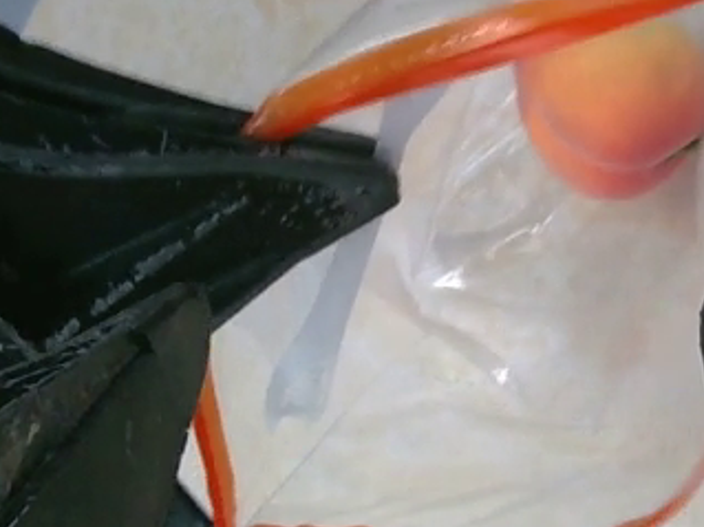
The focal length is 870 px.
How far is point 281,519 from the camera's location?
1.502 ft

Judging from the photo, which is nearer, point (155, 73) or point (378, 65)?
point (378, 65)

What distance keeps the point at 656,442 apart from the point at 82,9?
0.485m

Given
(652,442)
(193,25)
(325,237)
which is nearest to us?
(325,237)

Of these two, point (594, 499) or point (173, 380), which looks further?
point (594, 499)

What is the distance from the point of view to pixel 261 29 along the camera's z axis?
51.8 centimetres

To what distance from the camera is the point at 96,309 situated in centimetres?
17.8

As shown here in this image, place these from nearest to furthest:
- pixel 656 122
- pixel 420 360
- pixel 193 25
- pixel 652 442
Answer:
pixel 656 122 → pixel 652 442 → pixel 420 360 → pixel 193 25

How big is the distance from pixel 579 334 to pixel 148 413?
0.914 feet

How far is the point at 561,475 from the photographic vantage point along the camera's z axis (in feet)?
1.223

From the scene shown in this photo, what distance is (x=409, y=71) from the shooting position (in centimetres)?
16.3

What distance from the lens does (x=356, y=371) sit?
44.3 cm

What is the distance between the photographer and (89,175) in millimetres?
158

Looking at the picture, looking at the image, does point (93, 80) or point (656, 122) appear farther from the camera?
point (656, 122)

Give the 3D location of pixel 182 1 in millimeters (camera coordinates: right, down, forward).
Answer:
(-108, -169, 563)

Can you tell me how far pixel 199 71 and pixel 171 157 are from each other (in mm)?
392

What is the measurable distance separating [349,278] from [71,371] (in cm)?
34.6

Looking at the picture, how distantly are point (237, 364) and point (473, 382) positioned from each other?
0.476ft

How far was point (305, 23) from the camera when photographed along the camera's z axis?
497mm

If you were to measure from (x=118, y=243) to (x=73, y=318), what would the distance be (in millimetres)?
16

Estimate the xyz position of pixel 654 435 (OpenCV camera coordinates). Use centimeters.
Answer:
(12.5, 7.1, 35.1)

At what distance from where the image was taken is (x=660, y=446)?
349 millimetres

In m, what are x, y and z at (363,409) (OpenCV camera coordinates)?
(0.007, 0.071, 0.438)
